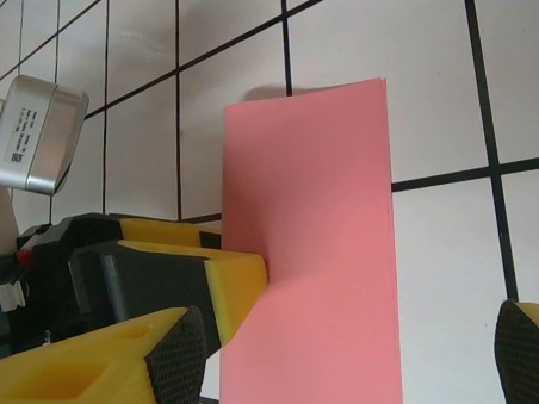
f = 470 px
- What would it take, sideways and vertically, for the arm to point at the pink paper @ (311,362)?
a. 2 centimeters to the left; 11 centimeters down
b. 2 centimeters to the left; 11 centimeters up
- a
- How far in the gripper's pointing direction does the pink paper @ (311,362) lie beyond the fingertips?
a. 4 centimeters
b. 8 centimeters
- b
